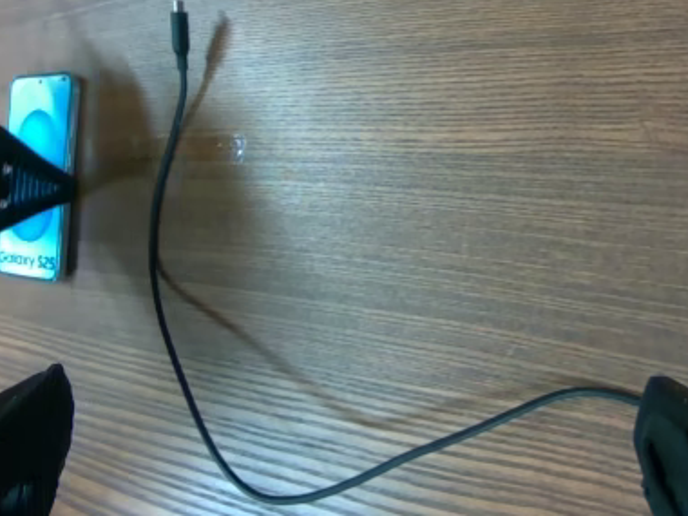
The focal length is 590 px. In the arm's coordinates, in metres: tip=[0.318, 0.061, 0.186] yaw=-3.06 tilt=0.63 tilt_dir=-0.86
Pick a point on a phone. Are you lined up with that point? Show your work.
Phone: at (44, 93)
Going straight down, the gripper lands at: (523, 291)
Error right in the image ≈ -0.325 m
Error up in the image ≈ 0.122 m
Image right, in the arm's axes = (cos(yaw), sin(yaw)) = (cos(-3.06), sin(-3.06)) = (-0.997, -0.082)
Image up, in the arm's axes = (-sin(yaw), cos(yaw)) = (0.082, -0.997)
Move = error right * image right + error up * image up = -0.325 * (-0.997, -0.082) + 0.122 * (0.082, -0.997) = (0.334, -0.095) m
New position = tip + move = (0.318, 0.061) + (0.334, -0.095) = (0.652, -0.034) m
Distance to move = sqrt(0.334^2 + (-0.095)^2) = 0.347 m
Lined up (within 0.02 m)? 0.347 >= 0.02, so no
